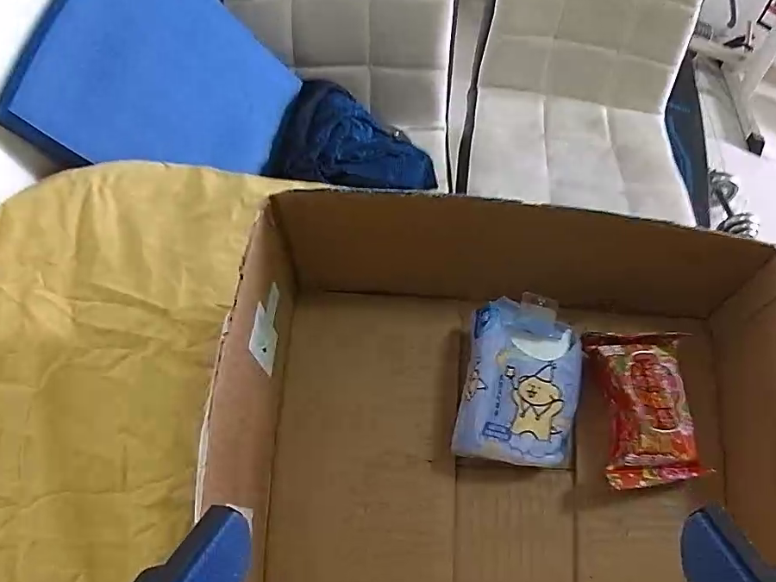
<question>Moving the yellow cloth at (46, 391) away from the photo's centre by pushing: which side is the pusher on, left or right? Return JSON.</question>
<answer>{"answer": "right"}</answer>
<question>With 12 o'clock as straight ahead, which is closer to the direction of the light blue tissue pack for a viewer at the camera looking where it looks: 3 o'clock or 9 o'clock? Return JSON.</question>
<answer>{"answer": "3 o'clock"}</answer>
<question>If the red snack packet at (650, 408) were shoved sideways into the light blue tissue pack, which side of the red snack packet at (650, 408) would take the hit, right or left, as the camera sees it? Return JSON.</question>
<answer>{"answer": "left"}</answer>
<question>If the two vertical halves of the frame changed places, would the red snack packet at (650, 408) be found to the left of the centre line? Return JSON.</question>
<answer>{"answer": "yes"}</answer>
